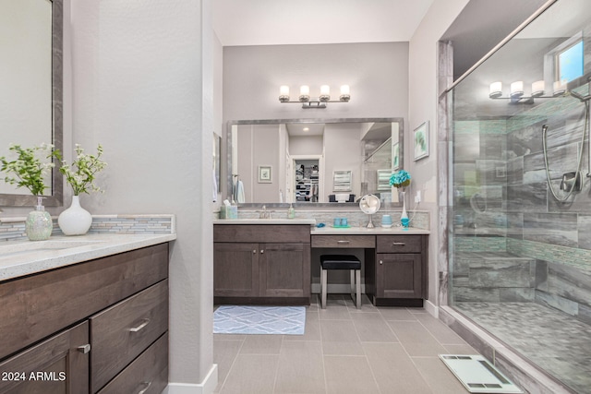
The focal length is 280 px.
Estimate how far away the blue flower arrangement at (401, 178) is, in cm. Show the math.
Endpoints: (389, 178), (411, 178)
Actual span ≈ 23.8 cm
Span in pixels = 411 - 389 = 22 px
Distance = focal length * actual span / span in pixels = 280 * 23.8 / 22 = 302.9 cm
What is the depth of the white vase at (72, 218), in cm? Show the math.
Endpoints: (74, 195), (74, 235)
Actual span ≈ 18.9 cm
Span in pixels = 235 - 195 = 40 px
Distance = focal length * actual span / span in pixels = 280 * 18.9 / 40 = 132.3 cm
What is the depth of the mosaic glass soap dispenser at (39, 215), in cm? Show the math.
Endpoints: (39, 195), (39, 240)
Actual span ≈ 18.6 cm
Span in pixels = 240 - 195 = 45 px
Distance = focal length * actual span / span in pixels = 280 * 18.6 / 45 = 115.7 cm
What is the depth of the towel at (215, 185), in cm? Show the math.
Endpoints: (214, 169), (215, 202)
Actual span ≈ 35.3 cm
Span in pixels = sqrt((215 - 214)^2 + (202 - 169)^2) = 33 px
Distance = focal length * actual span / span in pixels = 280 * 35.3 / 33 = 299.5 cm
